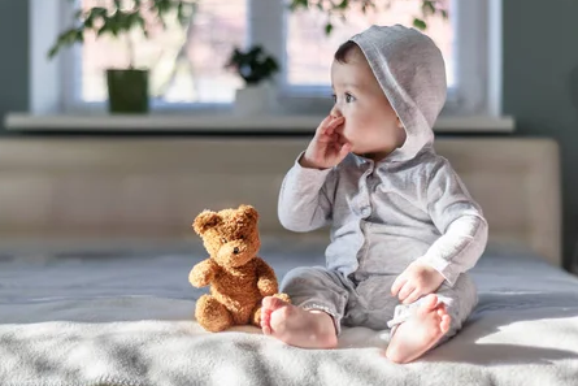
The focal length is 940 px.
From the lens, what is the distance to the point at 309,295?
4.95 feet

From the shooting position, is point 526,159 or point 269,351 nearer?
point 269,351

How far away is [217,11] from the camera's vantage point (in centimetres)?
304

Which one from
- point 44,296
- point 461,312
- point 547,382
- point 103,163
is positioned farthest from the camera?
point 103,163

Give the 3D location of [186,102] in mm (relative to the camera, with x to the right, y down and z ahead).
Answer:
(-336, -298, 3067)

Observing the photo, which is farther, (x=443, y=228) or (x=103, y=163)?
(x=103, y=163)

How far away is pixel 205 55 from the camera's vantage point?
10.0 ft

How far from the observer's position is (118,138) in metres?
2.73

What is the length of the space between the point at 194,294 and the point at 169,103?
1.31m

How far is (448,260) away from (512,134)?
60.8 inches

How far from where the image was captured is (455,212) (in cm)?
156

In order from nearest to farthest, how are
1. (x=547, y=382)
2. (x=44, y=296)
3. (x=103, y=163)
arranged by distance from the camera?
(x=547, y=382) < (x=44, y=296) < (x=103, y=163)

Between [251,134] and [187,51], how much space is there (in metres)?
0.38

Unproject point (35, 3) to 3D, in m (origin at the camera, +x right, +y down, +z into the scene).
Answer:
(-0.79, -0.59, 2.92)

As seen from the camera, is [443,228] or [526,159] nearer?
[443,228]

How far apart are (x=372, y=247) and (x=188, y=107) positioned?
1.55 m

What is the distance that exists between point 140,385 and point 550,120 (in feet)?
6.51

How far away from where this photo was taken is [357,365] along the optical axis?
132cm

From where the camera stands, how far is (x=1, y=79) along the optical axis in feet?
9.40

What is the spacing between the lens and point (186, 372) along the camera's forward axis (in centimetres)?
129

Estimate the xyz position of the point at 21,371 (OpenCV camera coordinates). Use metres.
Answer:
(-0.37, 0.25, 1.29)

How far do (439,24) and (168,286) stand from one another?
1525mm

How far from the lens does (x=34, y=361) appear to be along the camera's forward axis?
4.33 ft
